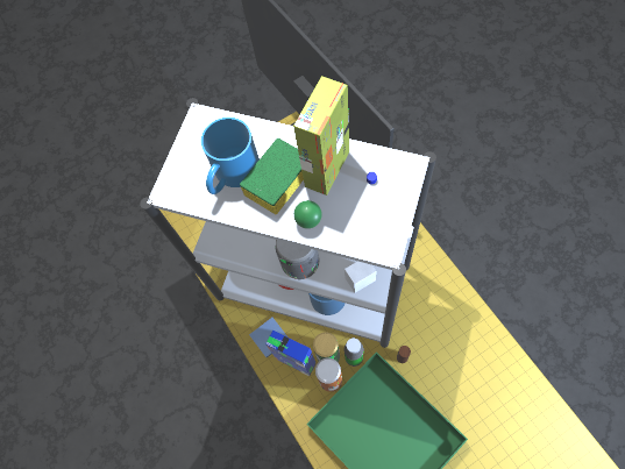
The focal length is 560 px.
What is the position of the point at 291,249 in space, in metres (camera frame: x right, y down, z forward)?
(-0.038, 0.028, 1.004)

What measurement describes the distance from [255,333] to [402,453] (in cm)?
42.7

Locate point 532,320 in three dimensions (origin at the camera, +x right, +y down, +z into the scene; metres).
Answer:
(0.822, 0.322, 2.053)

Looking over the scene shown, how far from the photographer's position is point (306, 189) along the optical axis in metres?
0.887

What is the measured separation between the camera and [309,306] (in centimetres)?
132.5

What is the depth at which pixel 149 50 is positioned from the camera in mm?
2705

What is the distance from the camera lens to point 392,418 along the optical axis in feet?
3.992

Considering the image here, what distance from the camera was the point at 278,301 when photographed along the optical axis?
1.336 meters

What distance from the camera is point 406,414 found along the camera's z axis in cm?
121.7

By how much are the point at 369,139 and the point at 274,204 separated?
381 millimetres

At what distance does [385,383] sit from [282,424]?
84.9 centimetres

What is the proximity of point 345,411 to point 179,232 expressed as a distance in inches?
24.20

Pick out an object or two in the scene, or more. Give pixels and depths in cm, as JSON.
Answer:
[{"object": "bottle", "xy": [354, 353], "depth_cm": 116.3}, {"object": "jar", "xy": [297, 260], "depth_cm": 99.7}, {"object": "can", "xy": [328, 374], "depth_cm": 113.8}, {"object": "sponge", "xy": [274, 177], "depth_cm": 85.7}]

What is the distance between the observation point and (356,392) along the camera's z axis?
124.5 centimetres

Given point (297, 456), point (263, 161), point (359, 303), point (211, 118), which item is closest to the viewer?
point (263, 161)

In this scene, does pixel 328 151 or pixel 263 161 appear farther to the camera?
pixel 263 161

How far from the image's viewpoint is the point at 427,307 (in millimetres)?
1314

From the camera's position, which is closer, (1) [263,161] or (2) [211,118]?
(1) [263,161]
